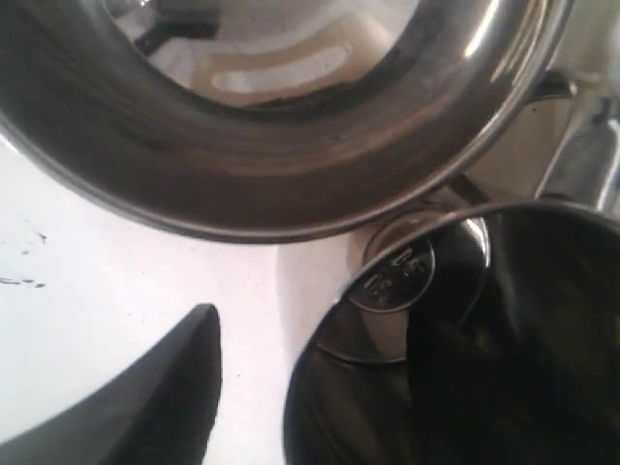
Q: Pixel (377,330) or pixel (405,167), farther from camera?
A: Pixel (377,330).
Q: depth from camera for pixel (306,178)
A rough figure will do. Write numbers in words.
A: One hundred three millimetres.
Q: how far behind pixel (347,210), depth-wise, is pixel (91,306)? A rough figure will do. Write numbers in words.
A: Sixty millimetres.
Q: So is pixel (48,149) further from the camera than 50 millimetres, would you say?
A: Yes.
